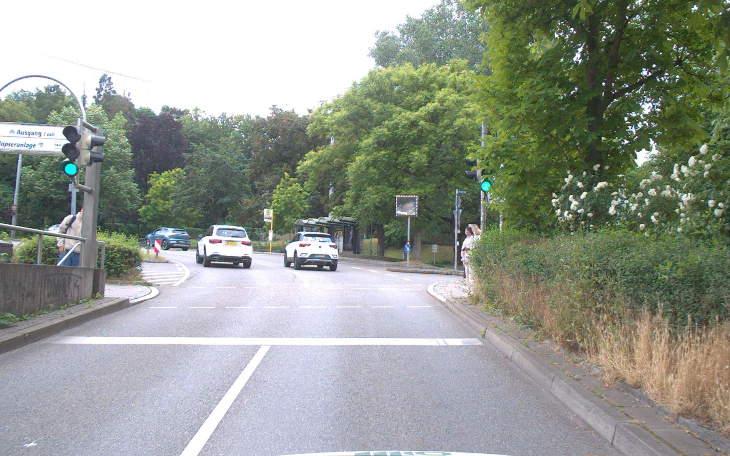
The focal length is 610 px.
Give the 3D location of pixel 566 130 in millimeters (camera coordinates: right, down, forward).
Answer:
(3108, -1426, 9754)

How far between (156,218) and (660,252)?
6537 cm

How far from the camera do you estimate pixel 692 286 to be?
4.91 metres

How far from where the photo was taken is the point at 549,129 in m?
11.3

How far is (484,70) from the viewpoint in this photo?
1152 cm

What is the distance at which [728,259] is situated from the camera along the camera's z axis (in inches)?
182

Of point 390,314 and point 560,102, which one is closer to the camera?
point 560,102

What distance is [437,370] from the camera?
671 centimetres

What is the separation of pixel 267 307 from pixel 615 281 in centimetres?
722

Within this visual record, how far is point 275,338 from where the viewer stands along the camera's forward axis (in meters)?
8.41

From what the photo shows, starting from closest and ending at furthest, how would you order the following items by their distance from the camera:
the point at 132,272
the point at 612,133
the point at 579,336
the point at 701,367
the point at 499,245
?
1. the point at 701,367
2. the point at 579,336
3. the point at 612,133
4. the point at 499,245
5. the point at 132,272

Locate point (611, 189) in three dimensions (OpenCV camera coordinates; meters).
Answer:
(4.03, -0.55, 10.27)

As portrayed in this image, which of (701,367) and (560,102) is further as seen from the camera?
(560,102)

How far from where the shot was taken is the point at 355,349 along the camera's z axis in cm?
769

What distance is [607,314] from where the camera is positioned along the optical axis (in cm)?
598

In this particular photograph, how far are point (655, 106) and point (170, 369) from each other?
7796mm

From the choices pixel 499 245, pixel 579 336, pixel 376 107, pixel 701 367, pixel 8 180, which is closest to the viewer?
pixel 701 367

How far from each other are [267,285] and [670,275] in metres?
12.6

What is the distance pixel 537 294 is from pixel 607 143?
331 cm

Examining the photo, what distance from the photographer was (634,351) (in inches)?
211

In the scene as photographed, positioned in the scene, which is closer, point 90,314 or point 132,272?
point 90,314

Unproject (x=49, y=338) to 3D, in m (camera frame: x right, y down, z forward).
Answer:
(-4.28, 1.45, 8.18)

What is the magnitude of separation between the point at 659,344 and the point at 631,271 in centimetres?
97
